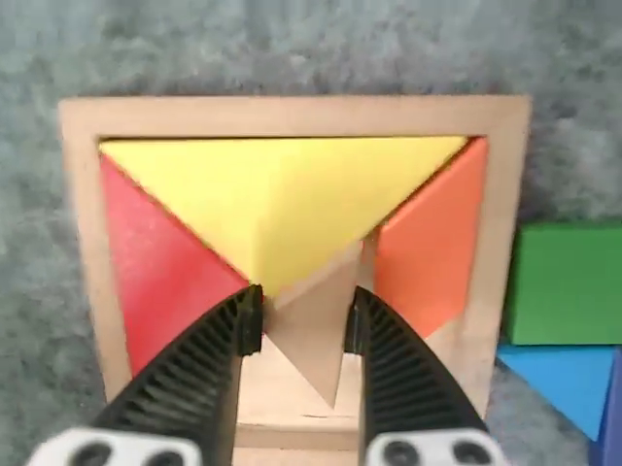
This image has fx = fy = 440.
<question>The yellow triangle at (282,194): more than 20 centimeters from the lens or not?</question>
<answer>nope</answer>
